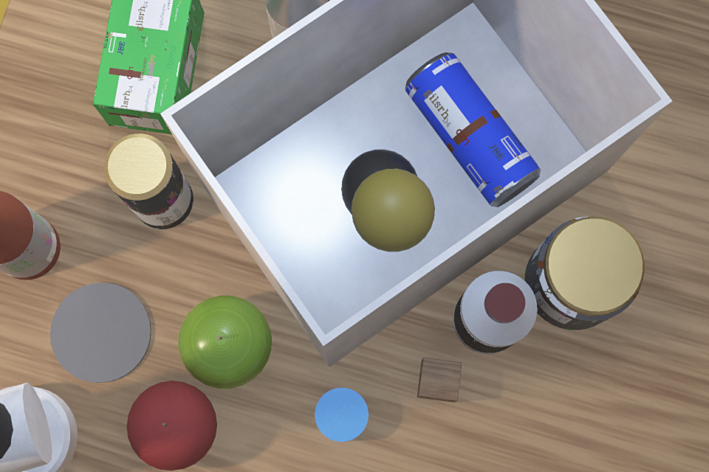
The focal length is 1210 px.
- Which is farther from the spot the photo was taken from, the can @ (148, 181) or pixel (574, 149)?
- Pixel (574, 149)
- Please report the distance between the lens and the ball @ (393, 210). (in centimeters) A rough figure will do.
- 93 cm
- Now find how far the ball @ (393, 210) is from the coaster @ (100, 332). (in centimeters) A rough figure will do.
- 29 cm
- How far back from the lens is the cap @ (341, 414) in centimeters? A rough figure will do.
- 100 cm
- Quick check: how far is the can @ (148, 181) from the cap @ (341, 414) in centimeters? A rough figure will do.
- 25 cm
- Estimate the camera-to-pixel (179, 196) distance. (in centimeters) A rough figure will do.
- 99 cm
